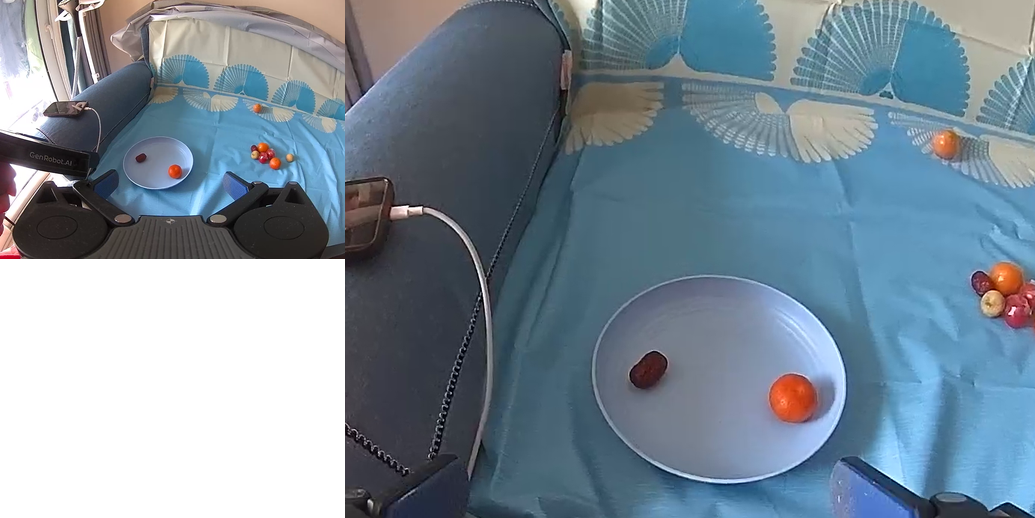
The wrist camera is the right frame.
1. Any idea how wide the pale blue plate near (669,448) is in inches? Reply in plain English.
7.9 in, roughly.
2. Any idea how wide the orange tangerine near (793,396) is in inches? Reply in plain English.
1.5 in, roughly.
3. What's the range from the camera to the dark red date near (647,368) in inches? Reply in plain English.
The camera is 17.1 in from the dark red date near (647,368).
